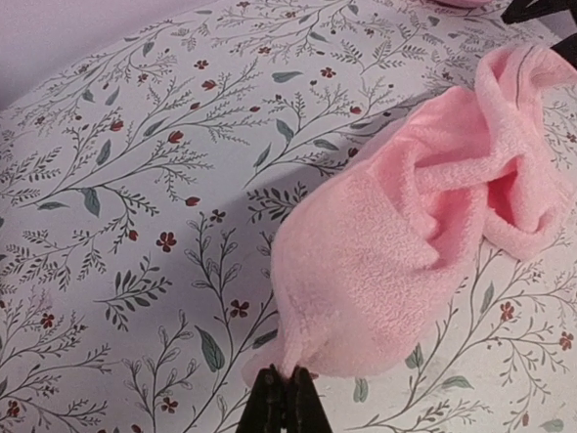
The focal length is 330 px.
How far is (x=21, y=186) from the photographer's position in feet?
0.906

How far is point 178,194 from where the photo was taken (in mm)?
268

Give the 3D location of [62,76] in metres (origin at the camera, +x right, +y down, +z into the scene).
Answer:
(-0.306, -0.189, 0.352)

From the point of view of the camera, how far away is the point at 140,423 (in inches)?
7.43

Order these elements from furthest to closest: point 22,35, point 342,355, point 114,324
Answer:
point 22,35
point 114,324
point 342,355

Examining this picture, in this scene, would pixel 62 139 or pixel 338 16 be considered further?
pixel 338 16

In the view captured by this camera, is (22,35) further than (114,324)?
Yes

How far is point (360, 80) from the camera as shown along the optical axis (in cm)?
32.6

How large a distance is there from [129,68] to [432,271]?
0.385m

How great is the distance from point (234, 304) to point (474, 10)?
22.09 inches

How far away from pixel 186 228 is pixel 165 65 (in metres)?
0.214

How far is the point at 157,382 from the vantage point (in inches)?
7.98

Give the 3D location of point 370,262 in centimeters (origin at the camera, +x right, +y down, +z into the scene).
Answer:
(4.9, 2.7, 19.4)

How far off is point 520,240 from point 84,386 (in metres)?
0.357

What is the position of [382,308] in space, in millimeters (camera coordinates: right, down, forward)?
(53, 52, 179)

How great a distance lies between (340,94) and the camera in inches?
12.45

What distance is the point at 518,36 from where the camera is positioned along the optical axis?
1.284 feet

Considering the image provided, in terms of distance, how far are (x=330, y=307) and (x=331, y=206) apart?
0.065m

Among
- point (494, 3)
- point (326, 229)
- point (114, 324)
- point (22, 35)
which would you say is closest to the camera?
point (326, 229)

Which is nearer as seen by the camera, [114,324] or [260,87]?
[114,324]

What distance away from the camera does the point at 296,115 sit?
30.4cm

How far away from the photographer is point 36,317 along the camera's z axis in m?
0.219

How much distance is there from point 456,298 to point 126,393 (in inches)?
9.98
